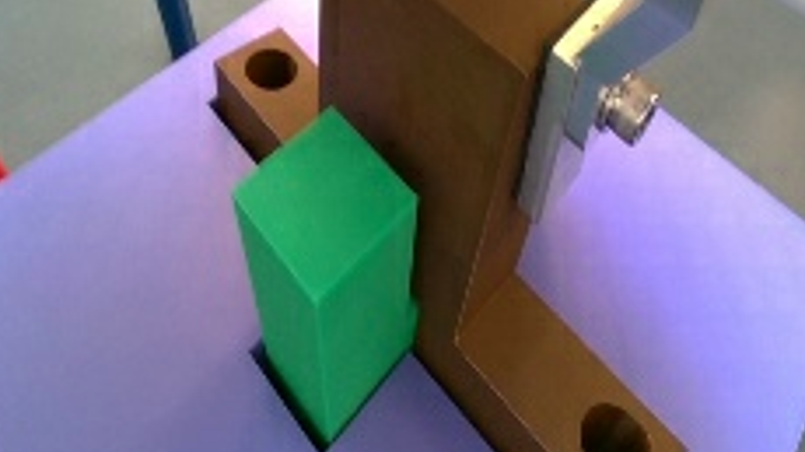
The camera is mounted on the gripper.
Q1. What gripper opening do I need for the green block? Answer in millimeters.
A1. 38mm

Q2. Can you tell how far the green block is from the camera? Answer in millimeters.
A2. 120mm

